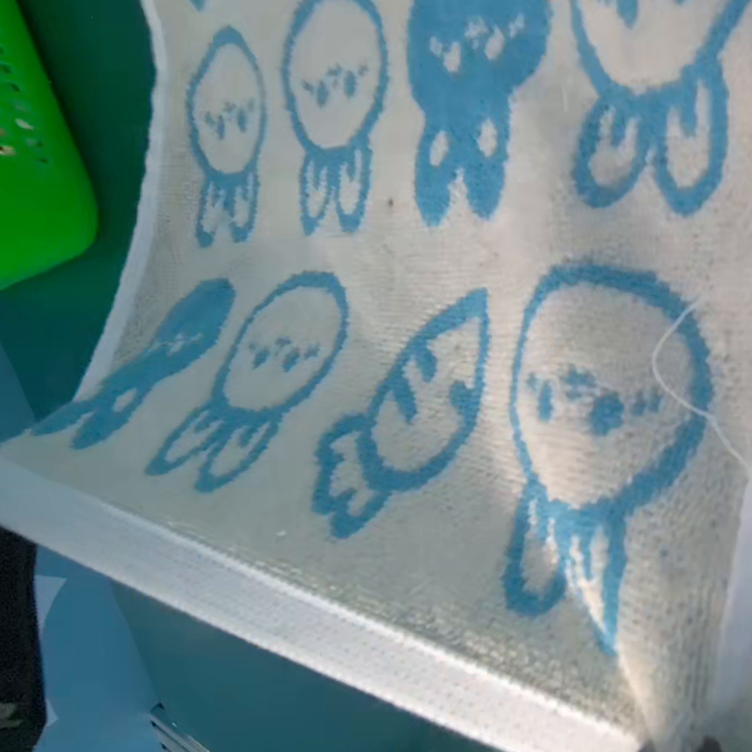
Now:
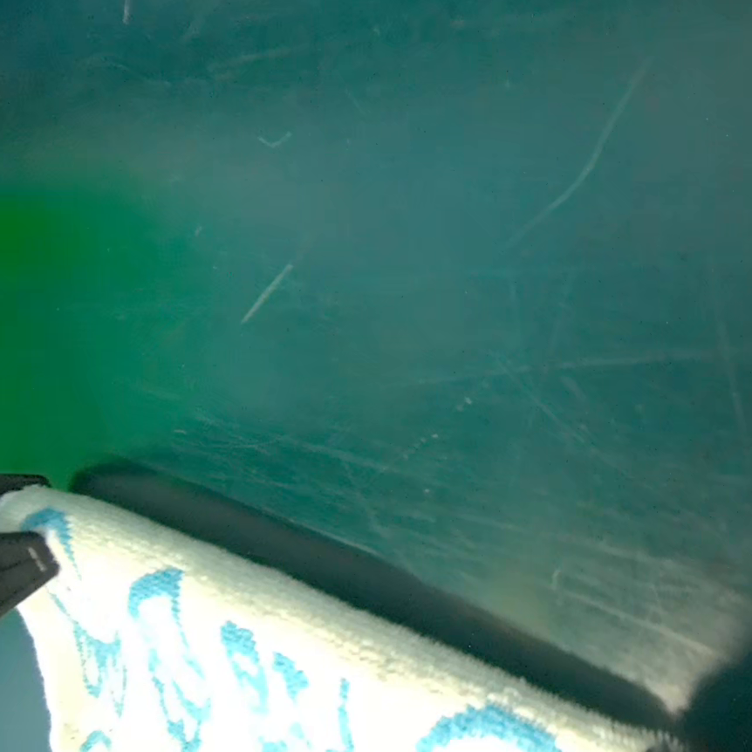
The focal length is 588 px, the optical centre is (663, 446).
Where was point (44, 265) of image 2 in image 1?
out of view
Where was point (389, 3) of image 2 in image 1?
out of view
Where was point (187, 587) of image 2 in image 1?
out of view
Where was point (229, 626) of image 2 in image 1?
out of view
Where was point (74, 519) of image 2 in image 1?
out of view
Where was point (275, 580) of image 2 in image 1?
out of view
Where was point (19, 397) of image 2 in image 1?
out of view
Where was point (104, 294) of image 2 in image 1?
out of view
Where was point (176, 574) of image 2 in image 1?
out of view
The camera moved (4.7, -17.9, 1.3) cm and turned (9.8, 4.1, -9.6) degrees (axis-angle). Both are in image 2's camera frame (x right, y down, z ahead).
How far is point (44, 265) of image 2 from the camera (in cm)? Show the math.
Same point in image 1: out of view, so can't triangulate
Depth ≈ 19.5 cm
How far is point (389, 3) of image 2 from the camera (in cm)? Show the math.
Same point in image 1: out of view, so can't triangulate
Depth ≈ 11.1 cm
